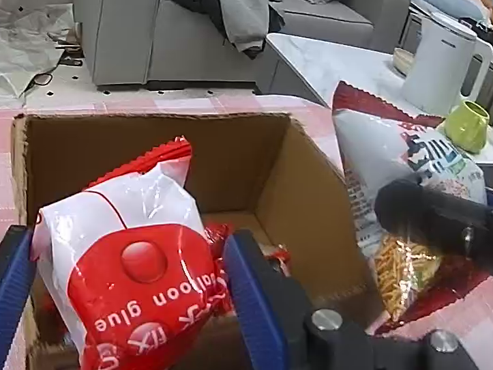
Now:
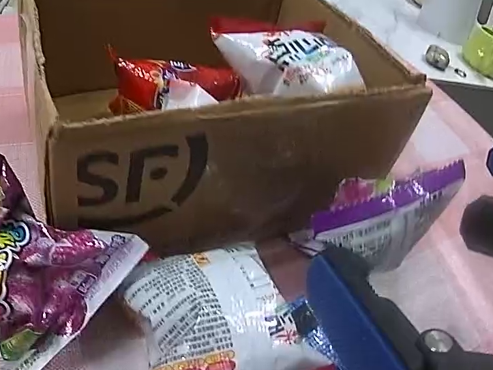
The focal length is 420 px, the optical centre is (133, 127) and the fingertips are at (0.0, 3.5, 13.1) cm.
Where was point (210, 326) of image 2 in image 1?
out of view
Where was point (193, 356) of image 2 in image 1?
out of view
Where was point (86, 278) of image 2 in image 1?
out of view
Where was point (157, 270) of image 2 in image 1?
out of view
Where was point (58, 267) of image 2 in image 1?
out of view
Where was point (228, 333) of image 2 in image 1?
out of view
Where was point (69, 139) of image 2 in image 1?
[47, 357]
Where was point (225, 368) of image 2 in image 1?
out of view
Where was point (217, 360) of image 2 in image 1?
out of view
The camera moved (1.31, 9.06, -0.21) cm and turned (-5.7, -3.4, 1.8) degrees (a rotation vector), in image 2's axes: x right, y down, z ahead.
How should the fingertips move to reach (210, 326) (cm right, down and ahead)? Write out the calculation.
Match in image 1: out of view, so can't triangulate
Estimated depth ≈ 18.7 cm
Right of the camera ≈ 3.8 cm
Down from the camera ≈ 9.8 cm
Offset = (right, down, depth) − fingertips = (3.8, 9.8, 18.7) − (0.0, 3.5, 13.1) = (3.8, 6.3, 5.6) cm
Would closing now pinch that exact spot? no
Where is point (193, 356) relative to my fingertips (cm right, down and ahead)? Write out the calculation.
Match in image 1: out of view, so can't triangulate
Estimated depth ≈ 18.0 cm
Right of the camera ≈ 3.0 cm
Down from the camera ≈ 11.1 cm
Offset = (right, down, depth) − fingertips = (3.0, 11.1, 18.0) − (0.0, 3.5, 13.1) = (3.0, 7.6, 4.9) cm
Would closing now pinch that exact spot? no
